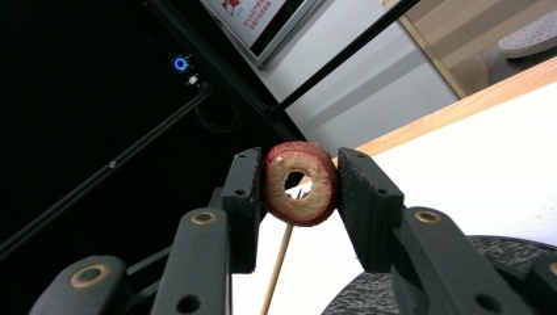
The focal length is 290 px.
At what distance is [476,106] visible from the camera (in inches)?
13.86

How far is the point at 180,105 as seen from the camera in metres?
1.44

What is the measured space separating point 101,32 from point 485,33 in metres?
1.69

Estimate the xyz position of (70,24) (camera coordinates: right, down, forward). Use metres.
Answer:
(-0.908, -0.582, 1.238)

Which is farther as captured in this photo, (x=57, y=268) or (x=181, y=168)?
(x=181, y=168)

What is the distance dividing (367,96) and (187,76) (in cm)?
96.3

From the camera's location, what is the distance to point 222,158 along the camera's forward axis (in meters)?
1.49

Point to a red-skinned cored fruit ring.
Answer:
(300, 181)

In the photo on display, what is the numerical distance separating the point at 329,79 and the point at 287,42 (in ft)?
1.00

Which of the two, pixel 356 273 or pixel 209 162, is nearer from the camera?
pixel 356 273

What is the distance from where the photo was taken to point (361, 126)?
1.64 m

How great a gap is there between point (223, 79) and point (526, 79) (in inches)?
50.91

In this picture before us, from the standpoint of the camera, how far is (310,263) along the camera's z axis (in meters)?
0.34

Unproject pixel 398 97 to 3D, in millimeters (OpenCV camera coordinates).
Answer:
(621, -305, 1461)

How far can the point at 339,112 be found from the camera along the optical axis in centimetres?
165.6

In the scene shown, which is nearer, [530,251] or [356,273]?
[530,251]

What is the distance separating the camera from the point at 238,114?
1566 millimetres

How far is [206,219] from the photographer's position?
70mm
